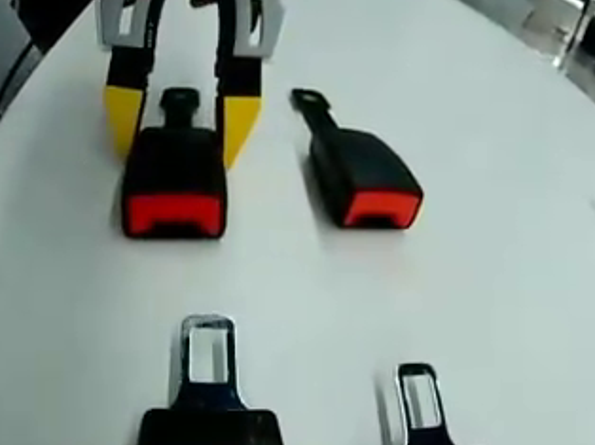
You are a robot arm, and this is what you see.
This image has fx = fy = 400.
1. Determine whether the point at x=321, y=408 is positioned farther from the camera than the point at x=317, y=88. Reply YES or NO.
NO
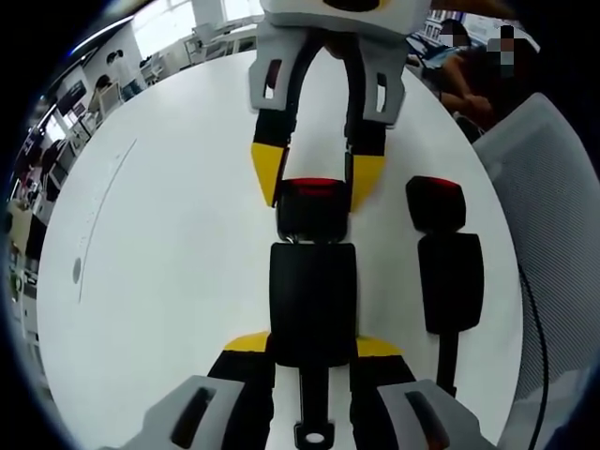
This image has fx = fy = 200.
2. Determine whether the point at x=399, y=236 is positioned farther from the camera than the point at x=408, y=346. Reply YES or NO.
YES
